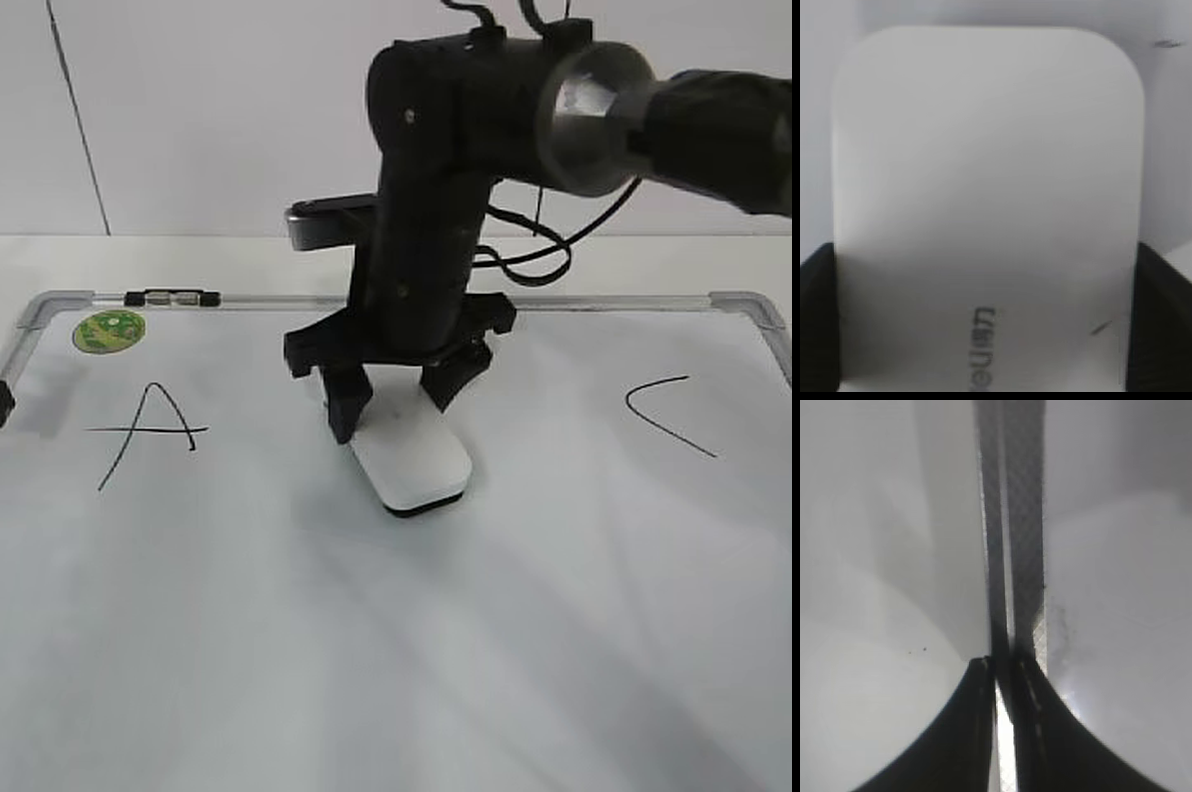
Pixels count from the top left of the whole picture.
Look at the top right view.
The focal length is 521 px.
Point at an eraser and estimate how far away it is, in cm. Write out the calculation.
Pixel: (984, 216)
Opposite edges: (834, 233), (1138, 233)
Span in pixels = 1138 − 834 = 304 px
Actual span ≈ 6.0 cm
Distance from the camera = focal length × actual span ÷ span in pixels = 521 × 6.0 ÷ 304 = 10.3 cm
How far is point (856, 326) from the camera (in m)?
0.107
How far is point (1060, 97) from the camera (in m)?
0.100
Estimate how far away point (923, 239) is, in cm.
10.3
